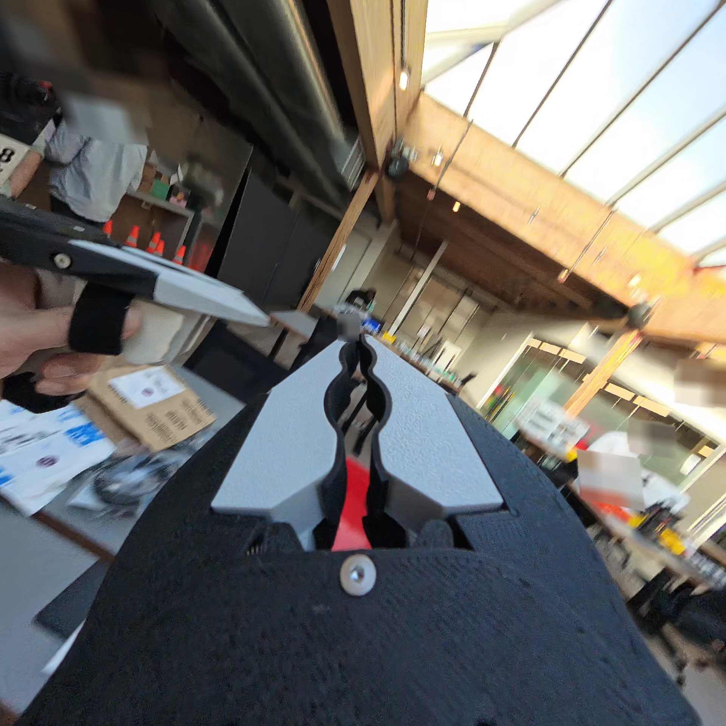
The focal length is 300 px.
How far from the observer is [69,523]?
1.686ft

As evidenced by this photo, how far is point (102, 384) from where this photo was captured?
0.72 meters

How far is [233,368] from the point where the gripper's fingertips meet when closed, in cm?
118.6

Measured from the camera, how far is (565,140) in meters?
4.25

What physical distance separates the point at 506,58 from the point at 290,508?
18.384 feet

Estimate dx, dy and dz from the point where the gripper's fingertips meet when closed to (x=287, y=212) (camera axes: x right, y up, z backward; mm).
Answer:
(-1151, 2289, -4501)

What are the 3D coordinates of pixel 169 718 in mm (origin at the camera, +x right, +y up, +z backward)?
(-24, -43, -37)

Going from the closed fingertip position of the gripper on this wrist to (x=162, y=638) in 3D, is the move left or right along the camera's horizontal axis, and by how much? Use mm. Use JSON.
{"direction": "left", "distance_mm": 27}

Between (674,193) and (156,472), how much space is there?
20.702ft

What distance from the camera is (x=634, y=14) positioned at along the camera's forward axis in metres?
3.02

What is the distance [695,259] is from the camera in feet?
14.76

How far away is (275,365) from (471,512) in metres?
1.19

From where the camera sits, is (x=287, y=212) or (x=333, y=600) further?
(x=287, y=212)

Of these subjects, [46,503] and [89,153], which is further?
[89,153]

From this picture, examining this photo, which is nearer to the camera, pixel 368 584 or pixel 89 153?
pixel 368 584

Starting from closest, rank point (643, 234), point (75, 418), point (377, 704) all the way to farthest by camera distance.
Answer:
point (377, 704) < point (75, 418) < point (643, 234)

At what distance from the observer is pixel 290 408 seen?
9.0cm

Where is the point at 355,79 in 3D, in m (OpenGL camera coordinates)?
(-0.071, 2.591, -2.781)

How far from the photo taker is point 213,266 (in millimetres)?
3746

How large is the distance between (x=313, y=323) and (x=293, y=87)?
7.254 ft

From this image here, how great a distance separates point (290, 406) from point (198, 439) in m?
0.84

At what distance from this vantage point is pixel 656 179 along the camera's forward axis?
407.3 cm

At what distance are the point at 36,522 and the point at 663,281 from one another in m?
6.67

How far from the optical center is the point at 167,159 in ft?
10.12

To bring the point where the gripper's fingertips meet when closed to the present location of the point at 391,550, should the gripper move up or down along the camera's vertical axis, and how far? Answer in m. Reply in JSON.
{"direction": "down", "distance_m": 0.046}

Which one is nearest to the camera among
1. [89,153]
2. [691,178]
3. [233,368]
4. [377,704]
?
[377,704]

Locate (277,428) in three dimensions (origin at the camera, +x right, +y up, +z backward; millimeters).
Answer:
(-24, -18, -84)
